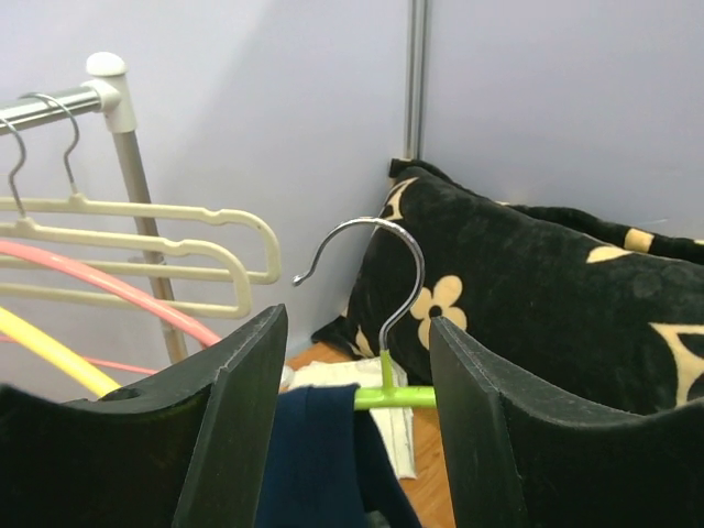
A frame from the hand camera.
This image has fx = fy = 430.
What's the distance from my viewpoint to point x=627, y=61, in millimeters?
582 millimeters.

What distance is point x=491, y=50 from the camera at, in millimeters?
710 millimeters.

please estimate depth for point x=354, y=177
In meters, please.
0.834 meters.

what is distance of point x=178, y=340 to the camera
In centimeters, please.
56.0 centimeters.

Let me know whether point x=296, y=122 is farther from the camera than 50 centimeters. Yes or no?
Yes.

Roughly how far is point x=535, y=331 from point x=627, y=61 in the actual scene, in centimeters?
39.4 centimeters.

